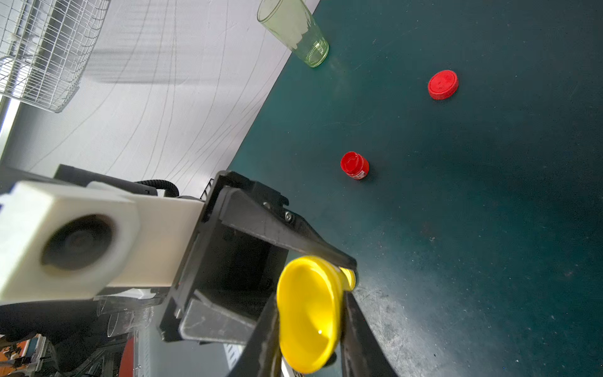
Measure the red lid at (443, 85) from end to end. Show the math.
Real size ≈ 3.5 cm
Edge pixels: (437, 73), (449, 97)
Size in pixels = √((449 − 437)² + (97 − 73)²) = 27 px
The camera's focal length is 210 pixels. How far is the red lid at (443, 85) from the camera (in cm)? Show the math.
Depth = focal length × real size / size in pixels = 210 × 3.5 / 27 = 27.2 cm
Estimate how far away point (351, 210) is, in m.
0.324
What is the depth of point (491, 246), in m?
0.213
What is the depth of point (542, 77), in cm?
22.5
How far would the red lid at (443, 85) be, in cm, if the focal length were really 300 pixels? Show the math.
Depth = focal length × real size / size in pixels = 300 × 3.5 / 27 = 38.9 cm
